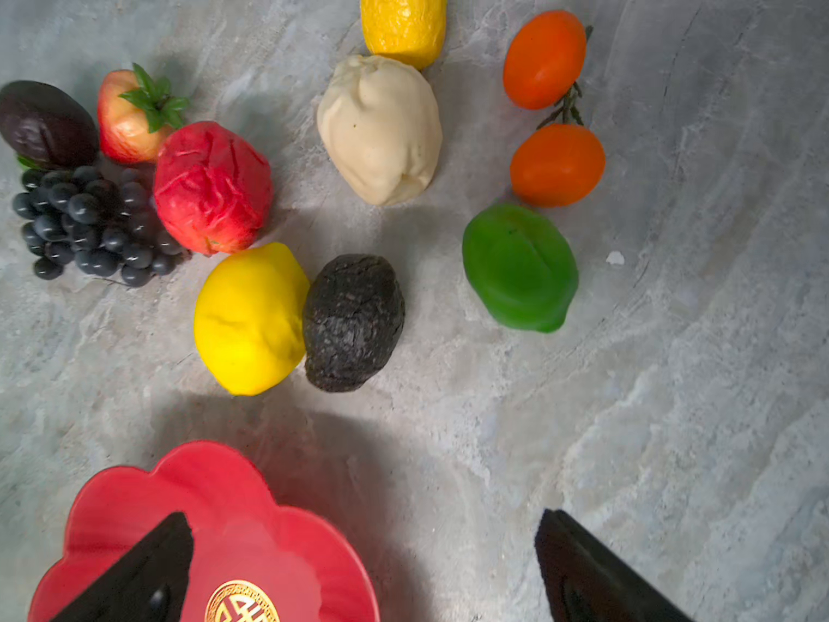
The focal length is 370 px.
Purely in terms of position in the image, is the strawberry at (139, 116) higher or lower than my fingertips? Higher.
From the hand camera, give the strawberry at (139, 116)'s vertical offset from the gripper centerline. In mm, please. Up by 92 millimeters.
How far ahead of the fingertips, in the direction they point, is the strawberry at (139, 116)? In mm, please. About 223 millimeters.
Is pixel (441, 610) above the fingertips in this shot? No.
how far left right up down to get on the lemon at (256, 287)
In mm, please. Left by 57 millimeters and up by 12 millimeters.
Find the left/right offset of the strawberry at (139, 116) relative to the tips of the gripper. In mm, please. Left by 150 millimeters.
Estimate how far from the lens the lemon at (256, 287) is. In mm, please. About 204 millimeters.
